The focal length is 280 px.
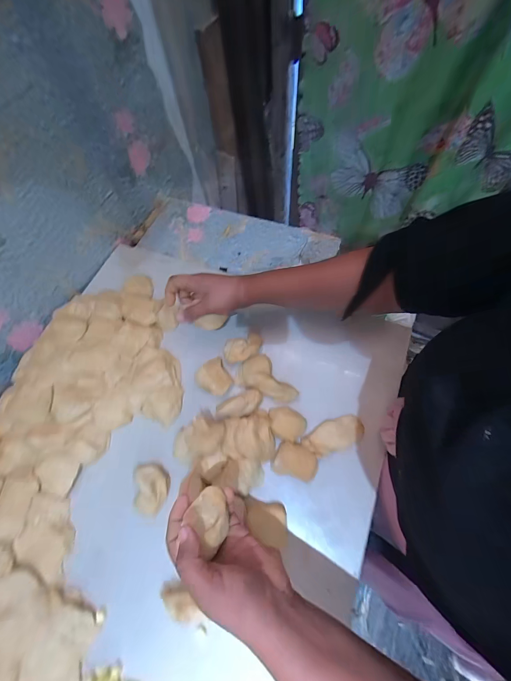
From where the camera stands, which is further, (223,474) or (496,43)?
(496,43)

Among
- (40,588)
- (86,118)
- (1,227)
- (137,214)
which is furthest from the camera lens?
(137,214)

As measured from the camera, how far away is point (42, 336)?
0.470 metres

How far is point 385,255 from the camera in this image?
1.180 feet

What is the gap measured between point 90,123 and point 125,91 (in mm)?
99

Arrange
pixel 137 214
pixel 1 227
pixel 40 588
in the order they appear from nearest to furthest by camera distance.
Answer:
1. pixel 40 588
2. pixel 1 227
3. pixel 137 214

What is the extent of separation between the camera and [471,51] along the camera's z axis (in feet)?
1.625

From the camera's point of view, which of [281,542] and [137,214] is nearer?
[281,542]

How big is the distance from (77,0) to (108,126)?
13.9 centimetres

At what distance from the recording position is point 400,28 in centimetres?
49.5

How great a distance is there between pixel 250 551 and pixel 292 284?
0.320 meters

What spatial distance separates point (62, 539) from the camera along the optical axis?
0.372m

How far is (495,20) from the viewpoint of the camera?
1.488ft

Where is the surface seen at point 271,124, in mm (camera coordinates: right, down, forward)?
(43, -562, 722)

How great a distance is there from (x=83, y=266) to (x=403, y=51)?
0.727 m

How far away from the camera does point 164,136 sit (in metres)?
0.606

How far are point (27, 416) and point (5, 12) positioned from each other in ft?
1.698

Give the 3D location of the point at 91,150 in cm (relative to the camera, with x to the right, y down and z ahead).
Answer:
(-27.8, -32.1, 47.0)

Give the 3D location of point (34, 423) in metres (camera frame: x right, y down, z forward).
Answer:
(-0.335, 0.125, 0.420)

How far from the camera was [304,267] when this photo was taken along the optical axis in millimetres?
406

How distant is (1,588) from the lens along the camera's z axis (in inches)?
13.19

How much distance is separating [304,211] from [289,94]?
383mm

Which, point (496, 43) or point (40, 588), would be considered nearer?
point (40, 588)
